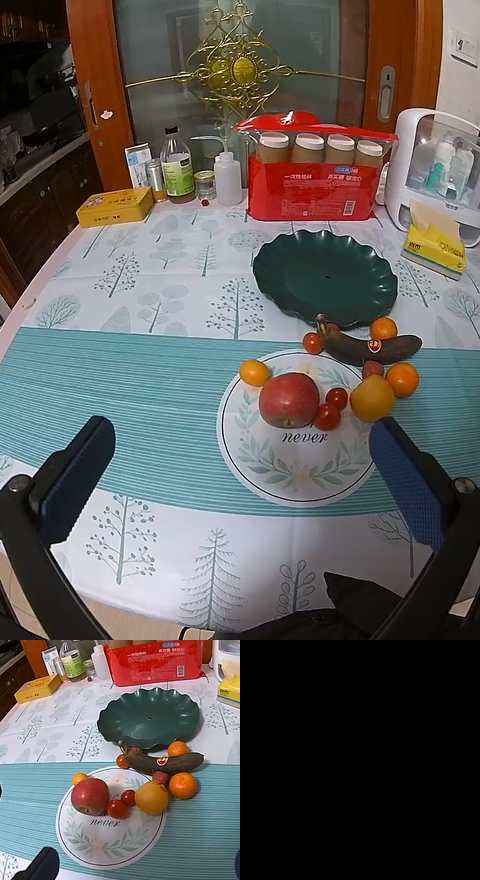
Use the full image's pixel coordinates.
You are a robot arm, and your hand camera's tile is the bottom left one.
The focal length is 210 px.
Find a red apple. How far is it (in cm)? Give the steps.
Position in the image: (89, 795)
Opposite edges: (85, 814), (95, 778)
Size in pixels = sqrt((95 - 85)^2 + (814 - 778)^2) = 37 px
Actual size ≈ 6.1 cm
Distance from the camera = focal length * actual size / size in pixels = 210 * 6.1 / 37 = 34.6 cm
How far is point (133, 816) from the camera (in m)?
0.349
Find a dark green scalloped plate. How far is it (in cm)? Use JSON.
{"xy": [150, 718], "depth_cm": 48.4}
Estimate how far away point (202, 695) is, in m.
0.533
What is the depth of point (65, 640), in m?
0.567
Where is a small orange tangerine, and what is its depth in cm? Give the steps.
Position in the image: (182, 785)
Opposite edges: (168, 785), (196, 785)
Size in pixels = 196 - 168 = 28 px
Actual size ≈ 4.5 cm
Distance from the camera = focal length * actual size / size in pixels = 210 * 4.5 / 28 = 33.8 cm
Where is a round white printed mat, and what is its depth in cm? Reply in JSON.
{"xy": [112, 836], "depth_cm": 33.3}
